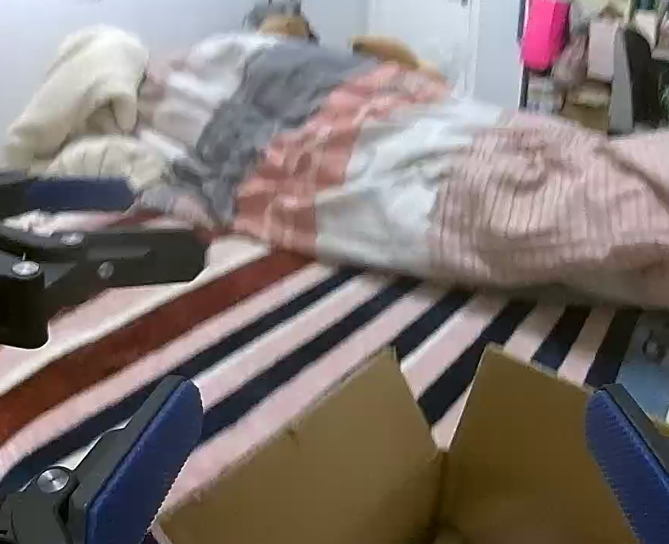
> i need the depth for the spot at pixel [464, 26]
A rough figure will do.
278 centimeters
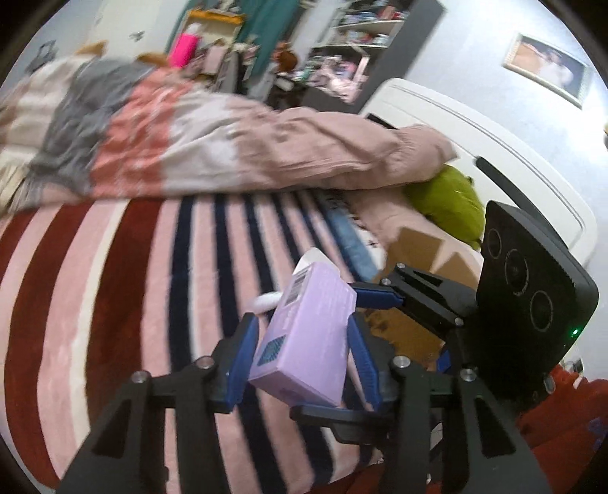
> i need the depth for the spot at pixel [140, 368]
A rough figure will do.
19 centimeters
